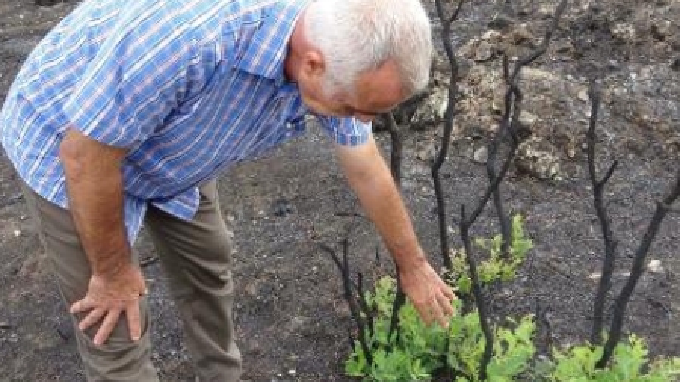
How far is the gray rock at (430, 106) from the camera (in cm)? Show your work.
Endpoints: (443, 89), (422, 128)
True size ~ 24.7 cm
Size in the image = sqrt((443 - 422)**2 + (128 - 89)**2) = 44 px
Focal length ~ 750 px
Depth = focal length * true size / size in the image = 750 * 24.7 / 44 = 421.0 cm
